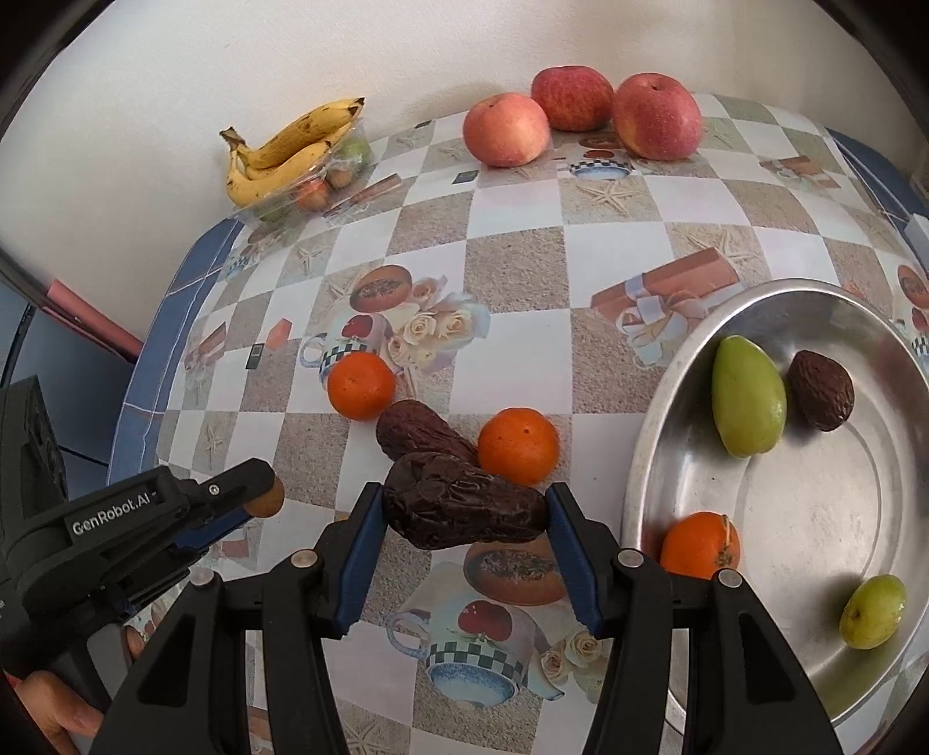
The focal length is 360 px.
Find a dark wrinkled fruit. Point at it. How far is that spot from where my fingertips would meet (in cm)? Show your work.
Where the fingertips would meet: pixel (465, 497), depth ≈ 12.9 cm
Dark wrinkled fruit: pixel (440, 502), depth ≈ 10.4 cm
Forward = object depth − fingertip depth = 10.4 − 12.9 = -2.5 cm
Right of the fingertips ≈ -0.8 cm
Down from the fingertips ≈ -0.6 cm
Straight-line distance = √(forward² + right² + down²) = √((-2.5)² + (-0.8)² + (-0.6)²) = 2.7 cm
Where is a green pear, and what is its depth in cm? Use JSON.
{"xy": [749, 396], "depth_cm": 10.9}
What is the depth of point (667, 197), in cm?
18.4
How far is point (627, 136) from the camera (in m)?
0.197
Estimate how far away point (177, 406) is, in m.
0.312
